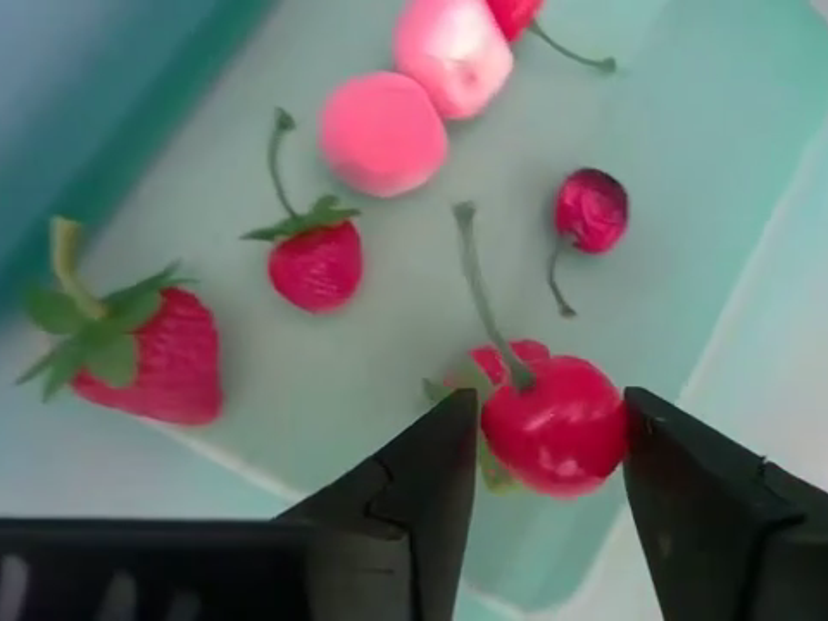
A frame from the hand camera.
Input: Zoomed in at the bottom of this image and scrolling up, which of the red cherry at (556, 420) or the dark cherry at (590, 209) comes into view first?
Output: the red cherry
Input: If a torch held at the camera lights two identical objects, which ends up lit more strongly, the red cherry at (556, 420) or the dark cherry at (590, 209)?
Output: the red cherry
